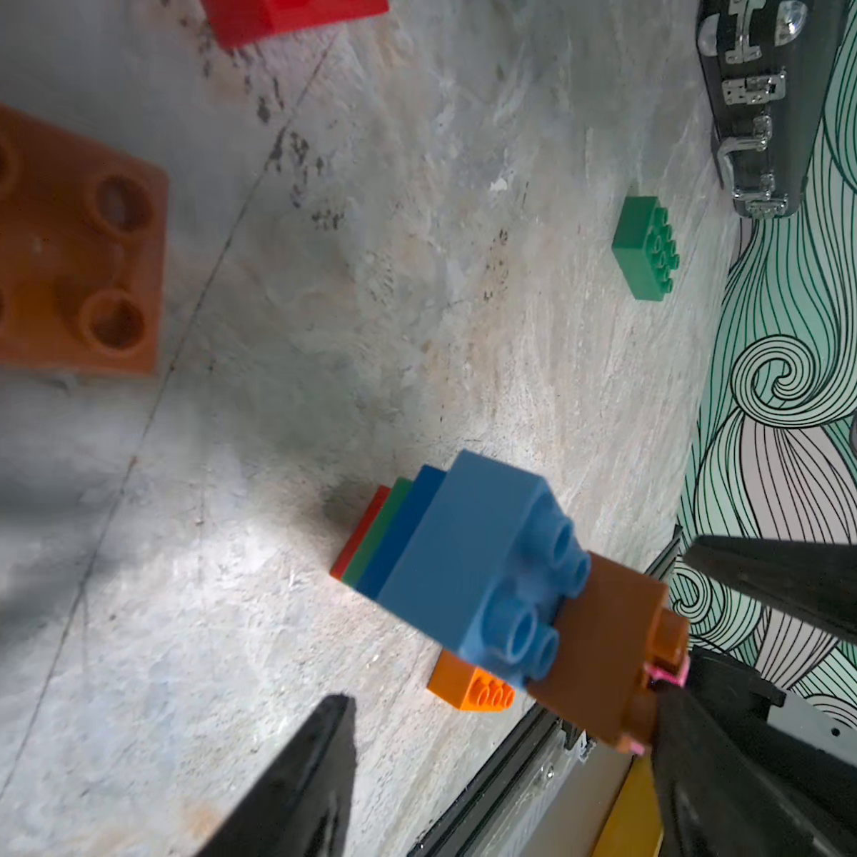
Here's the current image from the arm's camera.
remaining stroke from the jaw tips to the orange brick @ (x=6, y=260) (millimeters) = 7
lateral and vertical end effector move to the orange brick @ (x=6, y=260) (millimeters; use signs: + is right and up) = -68, 79
